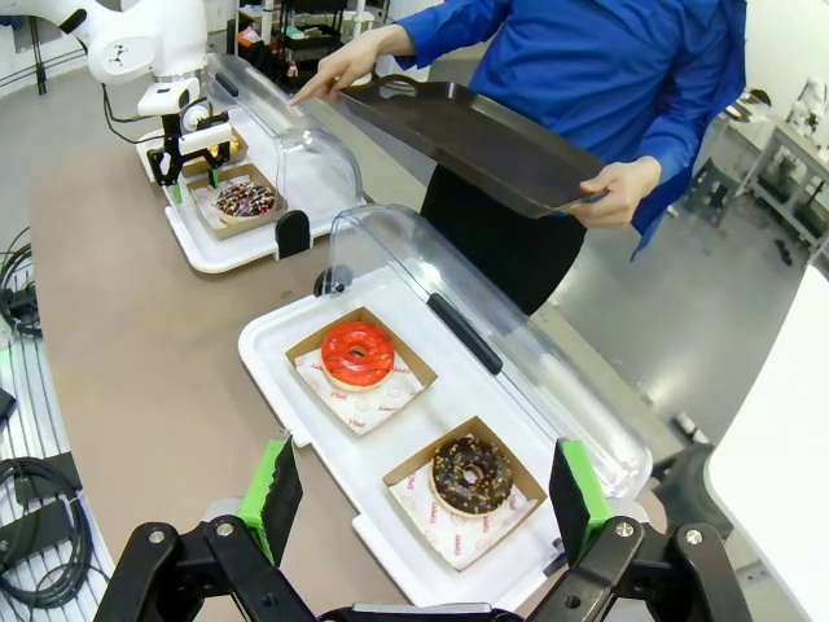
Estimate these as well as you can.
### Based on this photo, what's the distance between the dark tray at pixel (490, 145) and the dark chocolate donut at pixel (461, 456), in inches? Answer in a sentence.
Going straight from the dark tray at pixel (490, 145) to the dark chocolate donut at pixel (461, 456) covers 16.8in.

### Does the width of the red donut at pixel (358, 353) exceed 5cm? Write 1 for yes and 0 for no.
1

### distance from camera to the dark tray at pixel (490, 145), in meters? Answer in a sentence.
The distance from the camera to the dark tray at pixel (490, 145) is 0.639m.

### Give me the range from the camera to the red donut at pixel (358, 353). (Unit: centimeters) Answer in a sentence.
The red donut at pixel (358, 353) lies at roughly 57.0cm from the camera.

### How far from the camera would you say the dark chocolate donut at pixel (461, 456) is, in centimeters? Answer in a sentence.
From the viewpoint of this photo, the dark chocolate donut at pixel (461, 456) is 50.6cm away.

